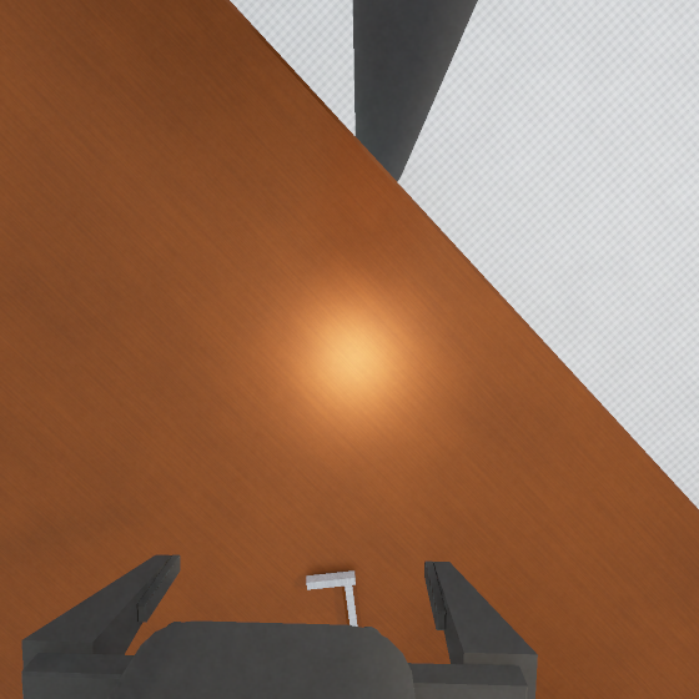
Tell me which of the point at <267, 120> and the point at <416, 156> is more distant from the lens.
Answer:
The point at <416, 156>
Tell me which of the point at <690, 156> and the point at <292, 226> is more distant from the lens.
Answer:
The point at <690, 156>
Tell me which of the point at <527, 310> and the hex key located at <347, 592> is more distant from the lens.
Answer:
The point at <527, 310>
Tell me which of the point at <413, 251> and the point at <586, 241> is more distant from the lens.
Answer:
The point at <586, 241>
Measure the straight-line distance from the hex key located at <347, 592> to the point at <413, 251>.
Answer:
17.1 cm
